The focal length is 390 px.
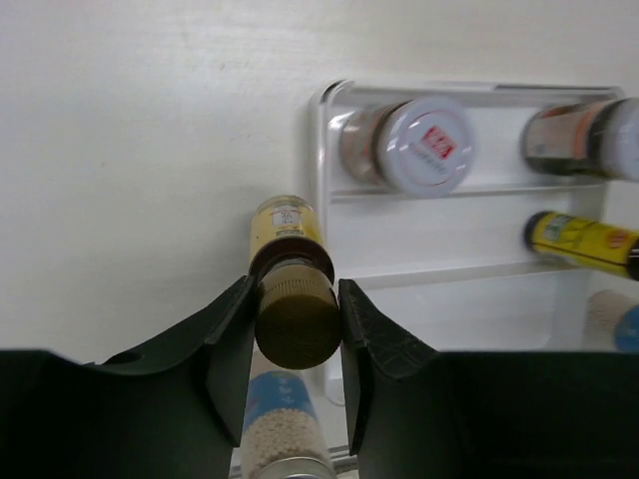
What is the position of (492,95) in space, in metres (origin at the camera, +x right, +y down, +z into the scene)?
(0.149, -0.122, 0.320)

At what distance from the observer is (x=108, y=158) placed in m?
0.294

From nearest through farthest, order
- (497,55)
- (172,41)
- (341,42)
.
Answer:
1. (172,41)
2. (341,42)
3. (497,55)

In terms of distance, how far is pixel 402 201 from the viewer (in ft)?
1.140

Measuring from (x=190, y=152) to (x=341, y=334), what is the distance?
0.762 ft

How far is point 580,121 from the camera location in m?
0.304

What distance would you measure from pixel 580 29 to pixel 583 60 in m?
0.027

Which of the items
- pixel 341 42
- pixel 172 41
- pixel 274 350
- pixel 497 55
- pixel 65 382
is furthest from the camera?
pixel 497 55

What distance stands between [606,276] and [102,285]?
0.507m

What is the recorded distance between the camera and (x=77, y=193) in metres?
0.295

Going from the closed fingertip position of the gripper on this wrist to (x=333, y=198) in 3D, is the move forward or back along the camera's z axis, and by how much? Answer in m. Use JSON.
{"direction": "forward", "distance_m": 0.180}

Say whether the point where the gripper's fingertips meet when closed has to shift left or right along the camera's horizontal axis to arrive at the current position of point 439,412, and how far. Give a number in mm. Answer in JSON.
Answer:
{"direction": "right", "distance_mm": 19}

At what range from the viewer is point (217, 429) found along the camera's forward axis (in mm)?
90

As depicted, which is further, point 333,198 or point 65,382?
point 333,198

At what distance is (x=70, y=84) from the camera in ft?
0.911

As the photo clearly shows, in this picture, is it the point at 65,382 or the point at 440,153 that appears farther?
the point at 440,153

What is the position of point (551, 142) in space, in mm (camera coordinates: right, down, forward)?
(202, -85, 326)

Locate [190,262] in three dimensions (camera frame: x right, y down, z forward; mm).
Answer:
(-101, 16, 326)

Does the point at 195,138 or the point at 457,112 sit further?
the point at 195,138

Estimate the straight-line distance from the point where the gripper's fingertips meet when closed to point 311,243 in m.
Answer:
0.023

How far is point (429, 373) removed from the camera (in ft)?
0.134

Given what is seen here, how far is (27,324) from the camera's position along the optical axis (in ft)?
1.013

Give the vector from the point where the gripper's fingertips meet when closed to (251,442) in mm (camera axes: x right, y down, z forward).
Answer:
(-35, 114, 106)

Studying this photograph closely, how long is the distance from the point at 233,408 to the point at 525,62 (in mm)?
384

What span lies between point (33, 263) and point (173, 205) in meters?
0.115

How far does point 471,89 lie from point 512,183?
115mm

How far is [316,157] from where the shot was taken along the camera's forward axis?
11.61 inches
